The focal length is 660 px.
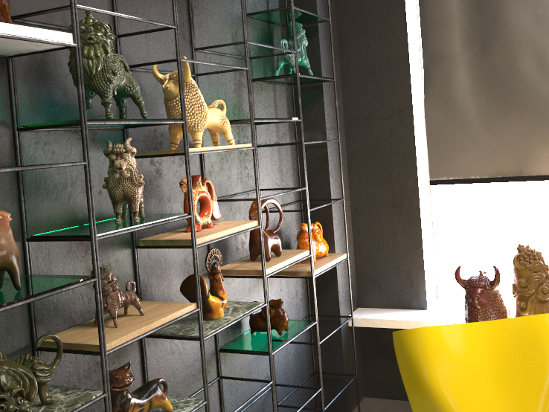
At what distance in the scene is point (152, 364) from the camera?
261 cm

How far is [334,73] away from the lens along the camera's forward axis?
11.9 ft

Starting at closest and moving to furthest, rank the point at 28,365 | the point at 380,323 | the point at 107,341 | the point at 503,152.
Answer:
the point at 28,365 < the point at 107,341 < the point at 503,152 < the point at 380,323

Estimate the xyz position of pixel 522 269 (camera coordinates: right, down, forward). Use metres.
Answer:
(1.14, 0.29, 2.99)

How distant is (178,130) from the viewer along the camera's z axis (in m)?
2.54

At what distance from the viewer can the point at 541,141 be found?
3.47m

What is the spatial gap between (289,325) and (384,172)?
1.17 metres

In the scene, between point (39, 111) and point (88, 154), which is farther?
point (39, 111)

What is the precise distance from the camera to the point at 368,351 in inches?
162

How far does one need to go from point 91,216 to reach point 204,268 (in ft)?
3.45

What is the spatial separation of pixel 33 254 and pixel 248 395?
59.4 inches

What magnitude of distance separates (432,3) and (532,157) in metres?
1.04

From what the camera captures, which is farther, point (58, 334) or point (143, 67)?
point (143, 67)

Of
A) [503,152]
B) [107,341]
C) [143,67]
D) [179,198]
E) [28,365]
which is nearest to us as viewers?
[28,365]

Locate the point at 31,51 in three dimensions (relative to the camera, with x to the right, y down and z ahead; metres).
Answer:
(-0.71, -0.45, 1.95)

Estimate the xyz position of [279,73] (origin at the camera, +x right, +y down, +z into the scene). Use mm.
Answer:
(27, -736, 3629)

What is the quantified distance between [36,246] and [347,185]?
2252mm

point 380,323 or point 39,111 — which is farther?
point 380,323

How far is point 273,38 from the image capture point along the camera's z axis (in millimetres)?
3576

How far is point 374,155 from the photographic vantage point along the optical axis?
393cm

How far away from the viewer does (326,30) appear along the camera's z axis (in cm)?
379

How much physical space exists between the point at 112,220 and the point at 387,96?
2.07 meters

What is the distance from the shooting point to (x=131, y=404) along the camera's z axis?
2180 millimetres
